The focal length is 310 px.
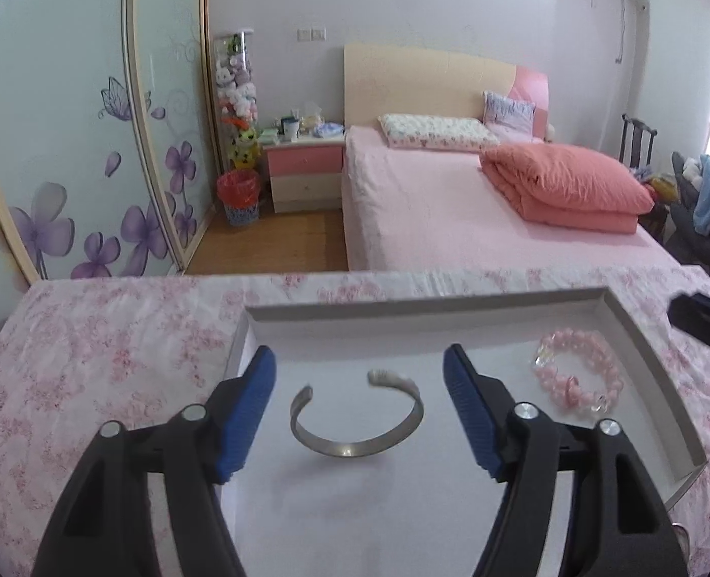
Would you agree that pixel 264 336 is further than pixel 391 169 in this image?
No

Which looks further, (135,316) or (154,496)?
(135,316)

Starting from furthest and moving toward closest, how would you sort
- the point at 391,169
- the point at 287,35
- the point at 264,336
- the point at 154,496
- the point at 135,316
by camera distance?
the point at 287,35 > the point at 391,169 > the point at 135,316 > the point at 264,336 > the point at 154,496

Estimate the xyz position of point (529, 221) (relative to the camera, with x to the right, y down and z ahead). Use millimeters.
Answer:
(647, -240, 1002)

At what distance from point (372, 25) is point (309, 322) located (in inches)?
80.12

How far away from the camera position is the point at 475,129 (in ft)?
5.116

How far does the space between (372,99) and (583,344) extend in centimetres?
192.0

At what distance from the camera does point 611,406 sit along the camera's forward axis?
0.556 ft

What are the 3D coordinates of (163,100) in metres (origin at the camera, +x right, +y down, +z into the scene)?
(-0.927, -0.882, 1.076)

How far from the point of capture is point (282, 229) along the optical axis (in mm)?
1736

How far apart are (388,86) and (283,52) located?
70.4 cm

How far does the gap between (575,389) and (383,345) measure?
5.98 inches

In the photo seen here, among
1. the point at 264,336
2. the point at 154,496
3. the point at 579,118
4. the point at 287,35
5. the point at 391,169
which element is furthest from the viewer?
the point at 579,118

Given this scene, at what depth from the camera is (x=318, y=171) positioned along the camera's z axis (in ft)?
5.605

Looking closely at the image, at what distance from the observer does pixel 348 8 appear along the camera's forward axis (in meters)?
1.324

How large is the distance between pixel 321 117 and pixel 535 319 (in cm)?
186.7

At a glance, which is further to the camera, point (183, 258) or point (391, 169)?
point (183, 258)

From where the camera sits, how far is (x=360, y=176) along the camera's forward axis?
1.266m

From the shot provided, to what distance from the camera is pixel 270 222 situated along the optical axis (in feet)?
5.894

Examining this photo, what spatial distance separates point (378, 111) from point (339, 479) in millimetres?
2005

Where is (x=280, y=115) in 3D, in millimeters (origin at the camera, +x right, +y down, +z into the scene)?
(-491, -1123, 1768)

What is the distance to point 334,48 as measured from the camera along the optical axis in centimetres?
150.8

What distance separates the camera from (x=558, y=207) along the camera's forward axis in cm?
92.4
